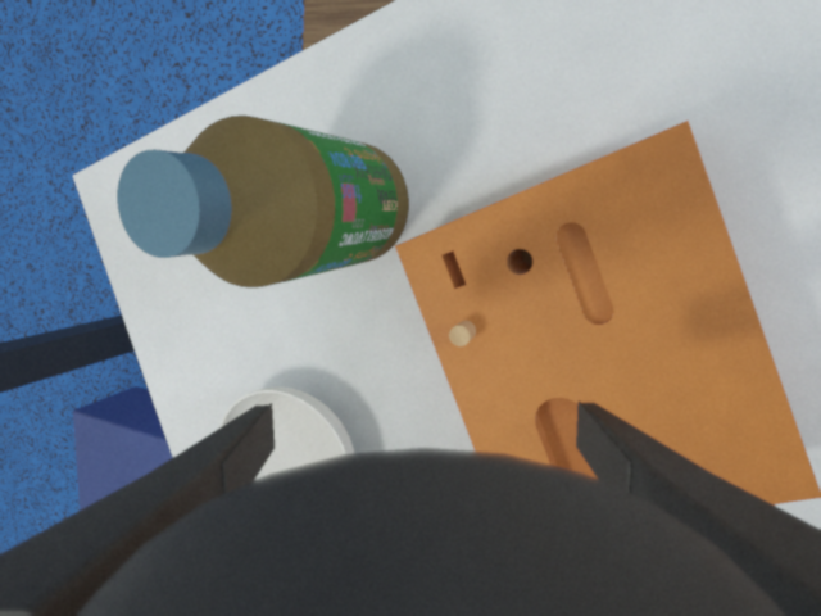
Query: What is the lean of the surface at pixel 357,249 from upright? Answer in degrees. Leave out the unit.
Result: 0
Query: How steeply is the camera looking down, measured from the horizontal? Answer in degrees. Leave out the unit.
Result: 66
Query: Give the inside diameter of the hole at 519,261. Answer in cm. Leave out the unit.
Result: 1.0
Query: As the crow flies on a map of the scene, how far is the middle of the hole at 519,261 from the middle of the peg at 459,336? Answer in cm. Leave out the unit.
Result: 3.5
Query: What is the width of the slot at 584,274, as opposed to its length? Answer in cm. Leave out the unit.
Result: 1.1
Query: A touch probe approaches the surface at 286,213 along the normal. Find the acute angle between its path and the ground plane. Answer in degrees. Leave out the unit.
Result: 34
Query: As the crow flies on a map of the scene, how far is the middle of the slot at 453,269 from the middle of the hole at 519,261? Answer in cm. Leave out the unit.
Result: 2.6
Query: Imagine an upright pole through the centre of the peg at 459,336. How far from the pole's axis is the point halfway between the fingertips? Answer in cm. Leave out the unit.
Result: 1.2
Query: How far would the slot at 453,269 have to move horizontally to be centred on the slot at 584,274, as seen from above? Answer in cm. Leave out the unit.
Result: 4.9
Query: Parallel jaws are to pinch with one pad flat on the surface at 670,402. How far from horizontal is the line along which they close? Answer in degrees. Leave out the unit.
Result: 90
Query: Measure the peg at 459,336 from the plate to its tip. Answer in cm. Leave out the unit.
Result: 1.0
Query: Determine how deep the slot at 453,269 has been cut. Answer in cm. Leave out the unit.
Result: 0.9
